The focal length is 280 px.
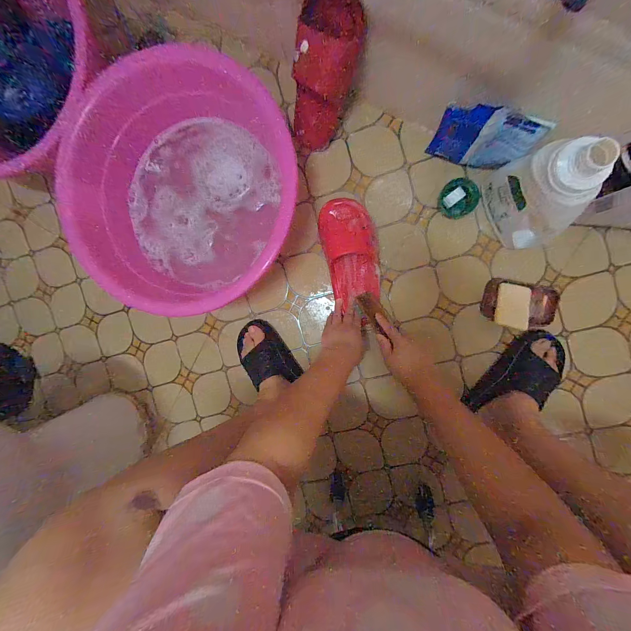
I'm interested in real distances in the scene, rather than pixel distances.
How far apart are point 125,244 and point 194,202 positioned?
0.174 metres

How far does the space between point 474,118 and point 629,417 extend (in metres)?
0.651

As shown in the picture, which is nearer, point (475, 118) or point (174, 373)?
point (475, 118)

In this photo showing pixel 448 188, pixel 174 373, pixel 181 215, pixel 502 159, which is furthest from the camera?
pixel 174 373

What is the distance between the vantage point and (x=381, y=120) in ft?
1.854

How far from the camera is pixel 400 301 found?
0.590 meters

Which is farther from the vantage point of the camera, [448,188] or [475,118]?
[448,188]

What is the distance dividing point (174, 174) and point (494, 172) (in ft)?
2.086

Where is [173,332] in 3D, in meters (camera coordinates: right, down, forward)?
(-0.342, 0.040, 0.669)

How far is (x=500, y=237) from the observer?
1.762 ft

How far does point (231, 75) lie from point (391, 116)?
33.0cm

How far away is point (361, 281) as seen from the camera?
0.583 metres

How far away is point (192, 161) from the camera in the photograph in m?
0.589

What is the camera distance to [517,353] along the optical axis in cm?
54.5

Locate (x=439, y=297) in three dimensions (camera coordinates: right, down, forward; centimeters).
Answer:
(26.1, -3.7, 58.4)

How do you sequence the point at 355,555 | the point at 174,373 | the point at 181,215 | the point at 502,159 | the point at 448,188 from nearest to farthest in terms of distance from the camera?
the point at 355,555
the point at 502,159
the point at 448,188
the point at 181,215
the point at 174,373

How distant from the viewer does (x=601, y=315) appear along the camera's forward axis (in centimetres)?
55.4

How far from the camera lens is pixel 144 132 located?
1.888 feet

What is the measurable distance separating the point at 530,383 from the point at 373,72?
65.3 centimetres

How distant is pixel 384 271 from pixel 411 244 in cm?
7.6

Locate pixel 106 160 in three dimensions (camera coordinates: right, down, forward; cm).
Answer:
(-42.3, -31.3, 56.0)

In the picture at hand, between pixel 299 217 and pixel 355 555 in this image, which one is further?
pixel 299 217

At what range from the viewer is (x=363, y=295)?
58.3cm
